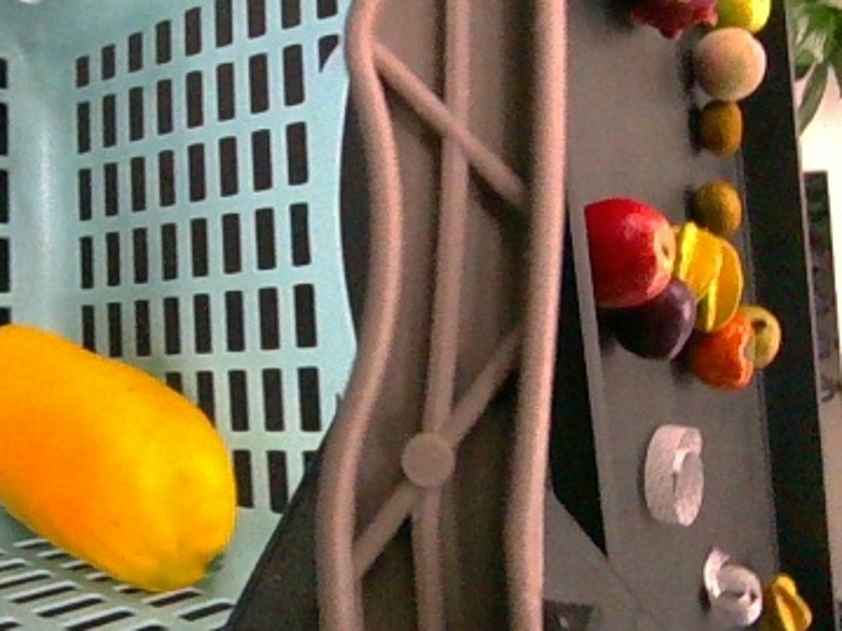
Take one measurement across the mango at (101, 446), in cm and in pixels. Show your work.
Actual size ≈ 6.5 cm
Edges: (49, 540), (144, 370)
Size in pixels = sqrt((144 - 49)^2 + (540 - 370)^2) = 195 px
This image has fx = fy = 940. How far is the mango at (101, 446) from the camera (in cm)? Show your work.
Distance = focal length * actual size / size in pixels = 940 * 6.5 / 195 = 31.3 cm
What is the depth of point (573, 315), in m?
0.742
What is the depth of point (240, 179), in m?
0.325
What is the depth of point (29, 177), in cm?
36.7
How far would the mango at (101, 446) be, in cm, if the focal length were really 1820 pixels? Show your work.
Distance = focal length * actual size / size in pixels = 1820 * 6.5 / 195 = 60.7 cm
